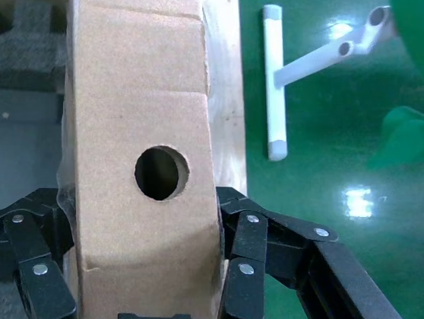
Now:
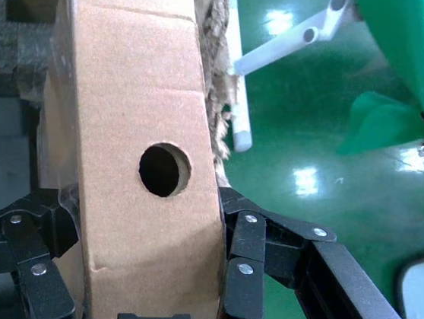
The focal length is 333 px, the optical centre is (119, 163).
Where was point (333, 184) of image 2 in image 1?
[376, 202]
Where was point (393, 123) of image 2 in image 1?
[423, 139]
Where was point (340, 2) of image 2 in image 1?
[378, 17]
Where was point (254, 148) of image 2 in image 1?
[290, 158]
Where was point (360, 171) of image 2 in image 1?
[407, 191]
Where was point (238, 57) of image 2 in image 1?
[279, 68]
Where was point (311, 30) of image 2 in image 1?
[346, 44]
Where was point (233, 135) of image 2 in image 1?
[268, 143]
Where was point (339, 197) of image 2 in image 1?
[380, 216]
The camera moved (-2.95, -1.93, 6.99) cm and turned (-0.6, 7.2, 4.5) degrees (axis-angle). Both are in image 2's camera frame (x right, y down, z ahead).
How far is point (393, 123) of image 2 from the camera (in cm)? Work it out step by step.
In image 1: (423, 139)
Lens distortion: too large to triangulate
Estimated depth ≈ 60.9 cm
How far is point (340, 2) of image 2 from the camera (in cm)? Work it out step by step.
In image 1: (378, 17)
Lens distortion: small
With the camera's turn undone = (378, 17) rotated by (0.6, -7.2, -4.5) degrees = (307, 8)
Parallax in x = 307 − 340 = -33 px
Pixels from centre = 307 − 119 = 188 px
Depth = (focal length × move right − pixels from centre × move ahead) / parallax = (333 × (-2.95) − 188 × 6.99) / (-33) = (-982.35 − 1314.12) / (-33) = -2296.47 / (-33) = 69.6 cm
